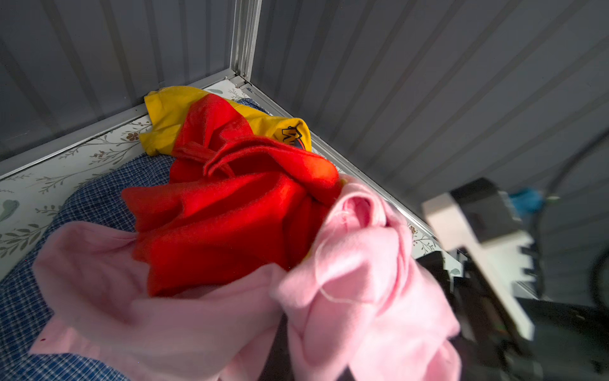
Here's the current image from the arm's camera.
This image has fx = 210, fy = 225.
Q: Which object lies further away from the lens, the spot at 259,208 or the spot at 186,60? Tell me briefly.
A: The farther one is the spot at 186,60.
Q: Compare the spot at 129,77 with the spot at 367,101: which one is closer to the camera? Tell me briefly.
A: The spot at 129,77 is nearer the lens.
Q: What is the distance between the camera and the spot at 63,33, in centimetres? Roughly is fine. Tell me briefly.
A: Its depth is about 26 centimeters.
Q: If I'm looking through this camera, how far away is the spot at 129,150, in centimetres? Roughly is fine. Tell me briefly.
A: The camera is 32 centimeters from the spot at 129,150.
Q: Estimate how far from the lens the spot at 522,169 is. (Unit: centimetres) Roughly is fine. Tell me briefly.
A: Roughly 38 centimeters.
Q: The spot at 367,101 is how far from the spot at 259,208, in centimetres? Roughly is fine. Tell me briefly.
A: 40 centimeters
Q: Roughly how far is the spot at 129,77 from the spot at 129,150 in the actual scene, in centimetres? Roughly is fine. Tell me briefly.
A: That's roughly 12 centimeters.
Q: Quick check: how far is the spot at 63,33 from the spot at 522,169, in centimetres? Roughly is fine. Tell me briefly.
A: 70 centimeters
